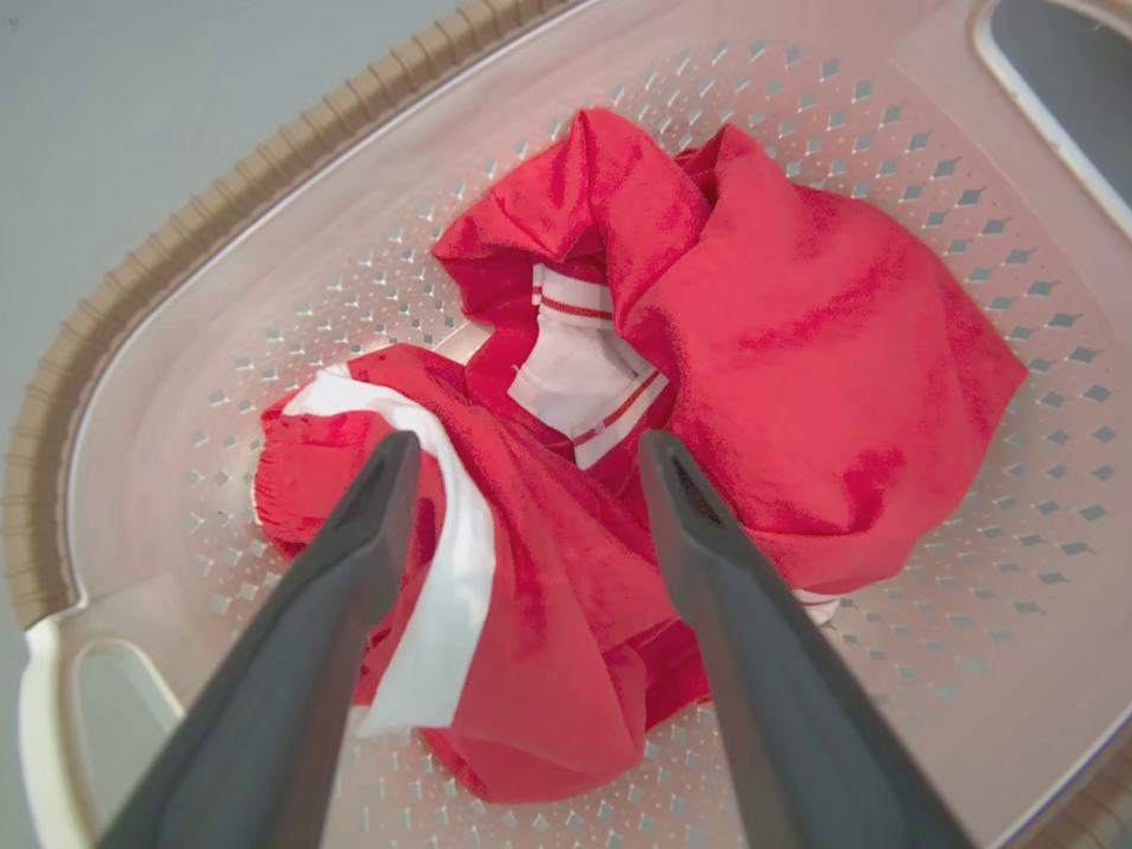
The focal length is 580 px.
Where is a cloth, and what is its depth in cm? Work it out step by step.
Location: (828, 351)
Edge pixels: (501, 180), (956, 503)
Span in the image = sqrt((956 - 501)**2 + (503 - 180)**2) = 558 px
Physical span ~ 17.5 cm
Depth = focal length * physical span / span in the image = 580 * 17.5 / 558 = 18.2 cm
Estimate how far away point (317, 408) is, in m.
0.17
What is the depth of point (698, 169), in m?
0.20
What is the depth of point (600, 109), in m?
0.19
